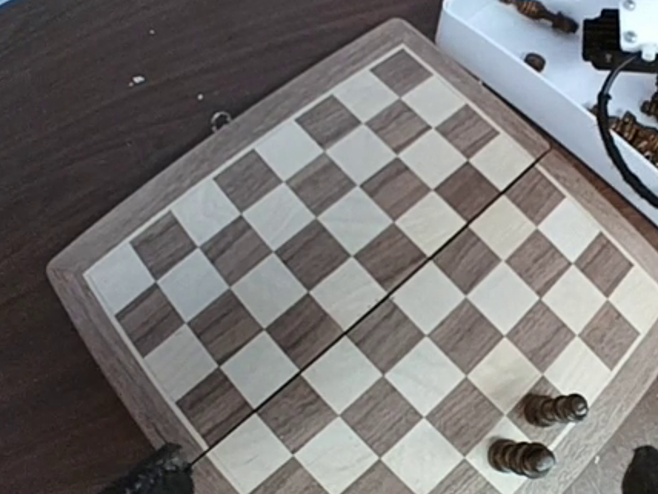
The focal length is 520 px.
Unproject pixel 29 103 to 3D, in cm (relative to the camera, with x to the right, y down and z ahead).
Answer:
(-23.8, -10.6, 35.3)

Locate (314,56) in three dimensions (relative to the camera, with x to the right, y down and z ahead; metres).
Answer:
(-0.013, -0.137, 0.359)

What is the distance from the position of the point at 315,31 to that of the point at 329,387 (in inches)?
10.11

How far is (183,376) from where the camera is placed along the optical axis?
0.26 meters

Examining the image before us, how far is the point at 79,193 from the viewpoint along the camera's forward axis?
0.33m

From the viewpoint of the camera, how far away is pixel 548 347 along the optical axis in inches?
10.21

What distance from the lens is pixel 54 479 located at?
26.2 cm

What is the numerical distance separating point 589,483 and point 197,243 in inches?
10.39

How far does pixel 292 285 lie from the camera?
27.5cm

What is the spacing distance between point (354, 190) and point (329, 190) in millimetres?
14

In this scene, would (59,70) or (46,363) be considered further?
(59,70)

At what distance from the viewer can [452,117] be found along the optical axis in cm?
30.9

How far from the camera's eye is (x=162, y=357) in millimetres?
263

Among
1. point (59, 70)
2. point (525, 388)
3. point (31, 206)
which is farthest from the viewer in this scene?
point (59, 70)

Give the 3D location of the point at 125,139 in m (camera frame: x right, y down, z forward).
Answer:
(-0.143, -0.072, 0.338)

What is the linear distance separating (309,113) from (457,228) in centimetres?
11.5

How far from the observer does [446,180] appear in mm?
294

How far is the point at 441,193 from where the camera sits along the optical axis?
0.957 ft

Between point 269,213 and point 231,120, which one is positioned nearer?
point 269,213

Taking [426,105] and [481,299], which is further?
[426,105]

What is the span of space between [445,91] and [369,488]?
0.24 m

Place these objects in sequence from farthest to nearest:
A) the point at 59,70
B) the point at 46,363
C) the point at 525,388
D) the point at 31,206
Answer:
the point at 59,70
the point at 31,206
the point at 46,363
the point at 525,388

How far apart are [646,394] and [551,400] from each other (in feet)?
0.33
